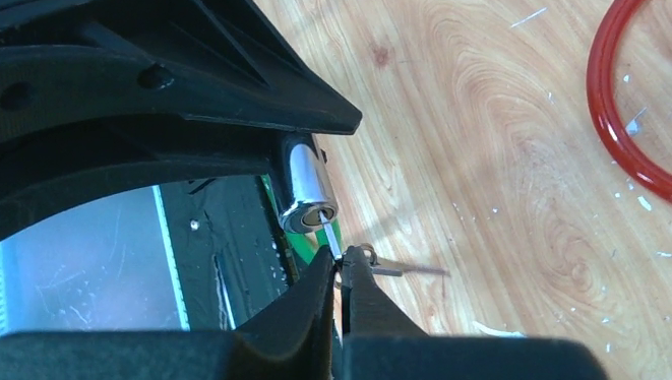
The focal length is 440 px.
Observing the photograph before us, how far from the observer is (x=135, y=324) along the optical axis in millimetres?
442

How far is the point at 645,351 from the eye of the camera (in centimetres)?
21.1

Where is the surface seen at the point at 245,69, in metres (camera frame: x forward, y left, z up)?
(0.153, 0.031, 0.041)

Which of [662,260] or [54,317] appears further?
[54,317]

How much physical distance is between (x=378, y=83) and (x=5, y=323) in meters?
0.606

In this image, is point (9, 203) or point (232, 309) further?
point (232, 309)

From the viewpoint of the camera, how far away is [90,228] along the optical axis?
51.4cm

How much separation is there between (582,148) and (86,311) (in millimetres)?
511

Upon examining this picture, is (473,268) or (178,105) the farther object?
(473,268)

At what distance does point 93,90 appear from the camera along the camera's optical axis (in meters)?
0.113

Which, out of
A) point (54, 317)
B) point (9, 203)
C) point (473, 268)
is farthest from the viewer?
point (54, 317)

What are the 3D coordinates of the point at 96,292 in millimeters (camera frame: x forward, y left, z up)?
(490, 262, -112)

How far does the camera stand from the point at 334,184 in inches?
13.16

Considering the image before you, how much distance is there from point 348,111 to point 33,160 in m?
0.103

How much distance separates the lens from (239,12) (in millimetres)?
166

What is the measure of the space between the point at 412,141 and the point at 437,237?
6.9cm

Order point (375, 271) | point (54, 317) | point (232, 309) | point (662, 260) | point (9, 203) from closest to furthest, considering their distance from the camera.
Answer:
1. point (9, 203)
2. point (662, 260)
3. point (375, 271)
4. point (232, 309)
5. point (54, 317)

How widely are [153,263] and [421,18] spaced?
33.6 cm

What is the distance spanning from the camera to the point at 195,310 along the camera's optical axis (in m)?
0.394

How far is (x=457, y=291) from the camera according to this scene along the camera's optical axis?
27.0 cm

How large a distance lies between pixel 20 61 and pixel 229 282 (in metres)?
0.305

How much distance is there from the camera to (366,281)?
0.350 feet

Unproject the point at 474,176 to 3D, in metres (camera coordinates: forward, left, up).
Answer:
(0.274, -0.088, 0.009)
